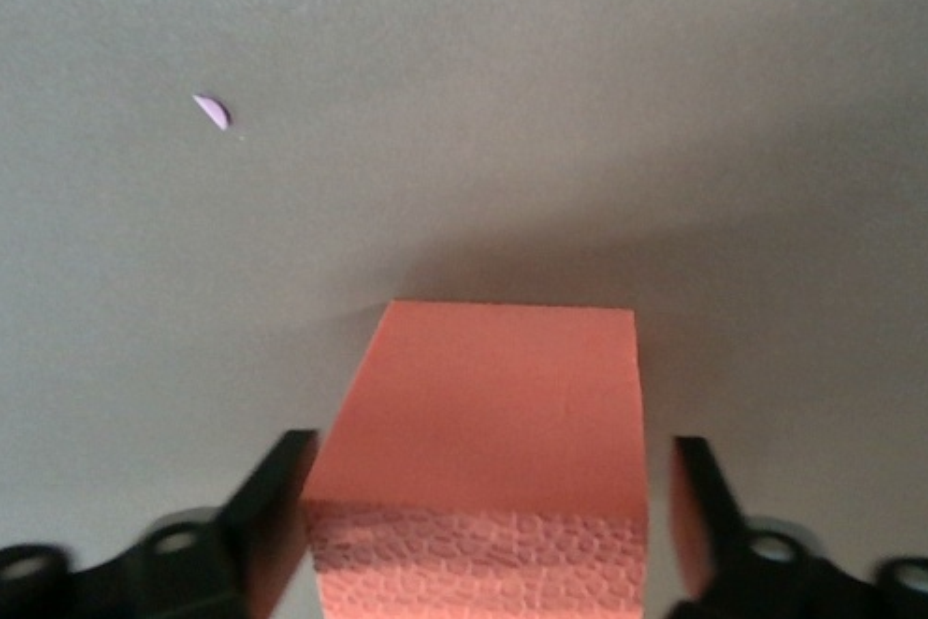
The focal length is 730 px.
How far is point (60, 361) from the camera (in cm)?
18.6
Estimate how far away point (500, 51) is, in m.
0.14
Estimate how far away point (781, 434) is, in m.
0.18
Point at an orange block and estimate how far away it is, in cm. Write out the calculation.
Pixel: (474, 498)
Endpoints: (311, 475), (644, 475)
Apparent span = 644 - 311 = 333 px
True span ~ 5.4 cm
Distance = focal length * true span / apparent span = 730 * 5.4 / 333 = 11.8 cm
